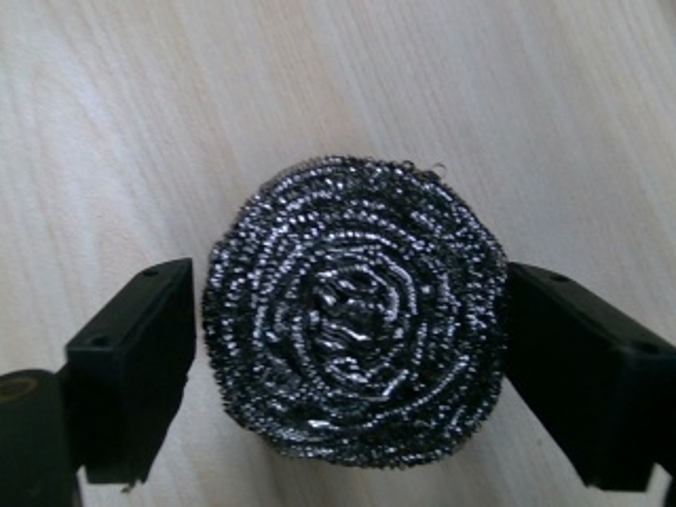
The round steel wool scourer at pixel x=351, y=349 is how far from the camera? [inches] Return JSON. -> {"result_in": 3.5}
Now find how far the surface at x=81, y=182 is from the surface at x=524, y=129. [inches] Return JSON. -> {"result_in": 4.4}
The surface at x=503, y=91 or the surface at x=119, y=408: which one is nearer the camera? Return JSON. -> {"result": "surface at x=119, y=408"}
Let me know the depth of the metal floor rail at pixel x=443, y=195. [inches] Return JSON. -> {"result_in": null}
